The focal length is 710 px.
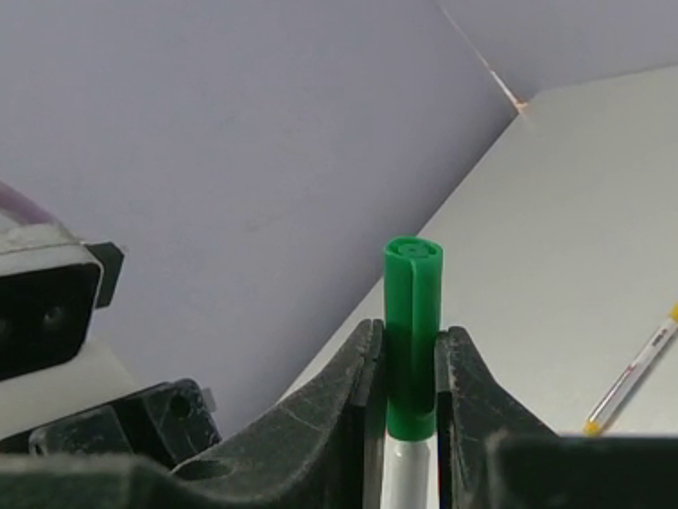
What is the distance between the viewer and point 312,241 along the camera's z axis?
870mm

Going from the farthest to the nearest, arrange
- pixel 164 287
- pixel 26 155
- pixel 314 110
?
pixel 314 110 → pixel 164 287 → pixel 26 155

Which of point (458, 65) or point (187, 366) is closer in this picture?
point (187, 366)

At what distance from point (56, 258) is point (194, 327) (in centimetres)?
61.0

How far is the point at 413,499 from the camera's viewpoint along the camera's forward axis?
0.156 m

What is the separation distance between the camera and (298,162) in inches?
33.72

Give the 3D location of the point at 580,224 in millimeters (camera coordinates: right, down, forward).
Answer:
(225, -28, 635)

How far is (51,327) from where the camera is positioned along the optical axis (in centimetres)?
23.0

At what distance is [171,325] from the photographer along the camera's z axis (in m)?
0.812

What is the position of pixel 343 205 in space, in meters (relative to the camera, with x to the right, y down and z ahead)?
(0.008, -0.061, 0.883)

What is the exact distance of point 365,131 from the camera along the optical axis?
0.887 meters

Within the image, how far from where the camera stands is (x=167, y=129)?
0.796m

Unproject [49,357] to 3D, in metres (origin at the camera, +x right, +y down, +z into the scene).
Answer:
(-0.089, 0.032, 0.235)

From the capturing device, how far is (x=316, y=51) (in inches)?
33.68

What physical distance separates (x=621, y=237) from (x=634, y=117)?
19.4 cm

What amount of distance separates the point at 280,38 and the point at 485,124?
0.303 metres

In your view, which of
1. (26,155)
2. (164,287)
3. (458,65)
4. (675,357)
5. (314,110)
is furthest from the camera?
(458,65)

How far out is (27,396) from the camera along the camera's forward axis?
230mm

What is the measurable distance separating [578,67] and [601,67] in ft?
0.114

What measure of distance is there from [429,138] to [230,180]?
0.269 metres

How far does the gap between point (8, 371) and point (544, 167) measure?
0.641 m

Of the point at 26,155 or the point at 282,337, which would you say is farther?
the point at 282,337

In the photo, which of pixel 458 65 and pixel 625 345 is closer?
pixel 625 345
